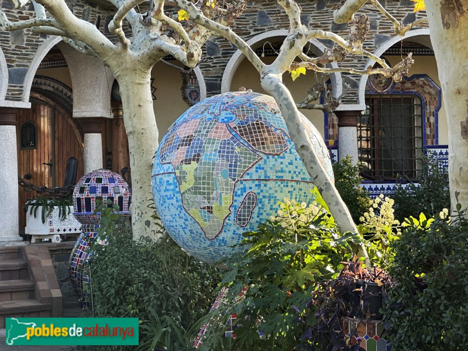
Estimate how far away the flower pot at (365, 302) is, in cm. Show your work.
Edge pixels: (342, 297), (382, 297)
True size ≈ 23.3 cm
Size in the image = 382 - 342 = 40 px
Focal length ≈ 740 px
Distance from the camera = focal length * true size / size in the image = 740 * 23.3 / 40 = 431.1 cm
